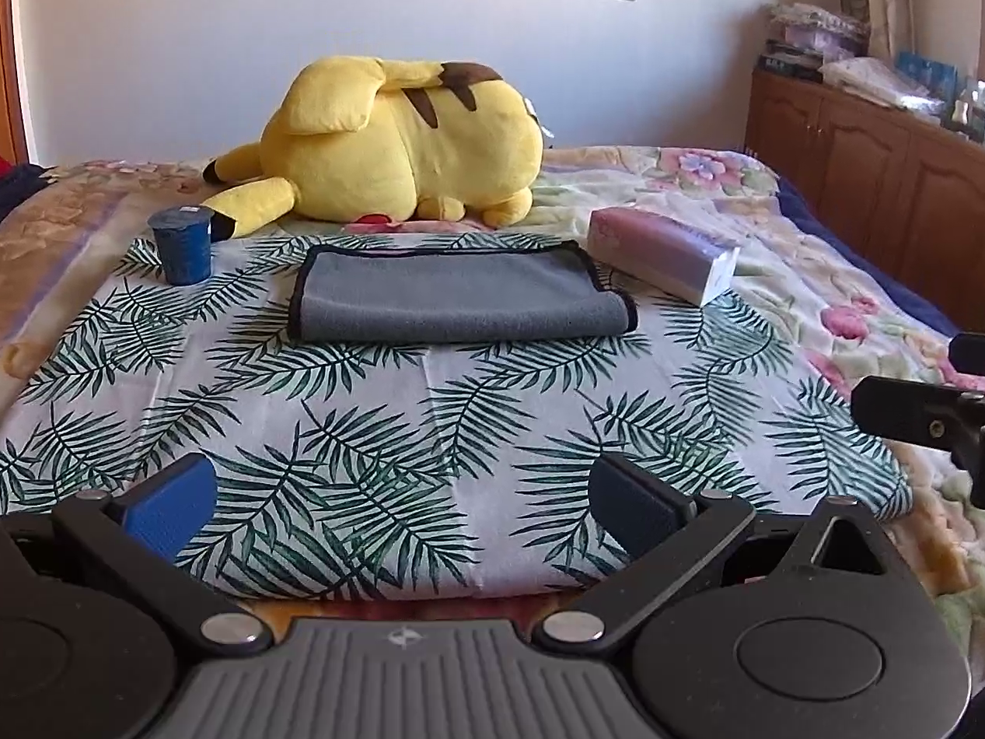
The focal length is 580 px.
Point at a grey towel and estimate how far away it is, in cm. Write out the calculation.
Position in the image: (455, 295)
Edge pixels: (292, 297), (622, 294)
Span in pixels = √((622 - 292)² + (297 - 294)²) = 330 px
True span ≈ 27.1 cm
Depth = focal length · true span / span in pixels = 580 · 27.1 / 330 = 47.6 cm
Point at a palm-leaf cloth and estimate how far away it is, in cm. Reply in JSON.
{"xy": [401, 431], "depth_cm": 35.8}
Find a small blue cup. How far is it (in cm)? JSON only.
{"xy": [182, 245], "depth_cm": 50.9}
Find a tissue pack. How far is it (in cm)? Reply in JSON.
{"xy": [661, 251], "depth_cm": 53.3}
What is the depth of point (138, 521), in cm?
9.6
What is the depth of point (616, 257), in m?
0.579
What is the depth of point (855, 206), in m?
1.188
